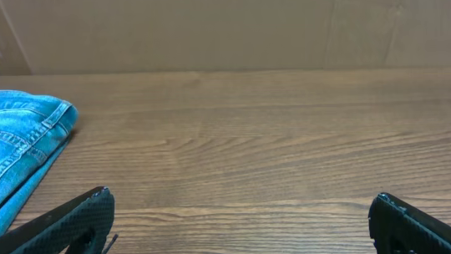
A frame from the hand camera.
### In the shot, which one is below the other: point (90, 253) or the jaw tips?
In the shot, point (90, 253) is below the jaw tips.

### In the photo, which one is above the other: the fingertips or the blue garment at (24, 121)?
In the photo, the blue garment at (24, 121) is above the fingertips.

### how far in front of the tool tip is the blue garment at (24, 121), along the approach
Still 22 cm.

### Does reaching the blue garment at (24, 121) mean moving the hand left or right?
Pretty sure it's left.

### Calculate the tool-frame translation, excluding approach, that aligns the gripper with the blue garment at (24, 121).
It's 28 cm to the left and 9 cm down in the gripper's frame.

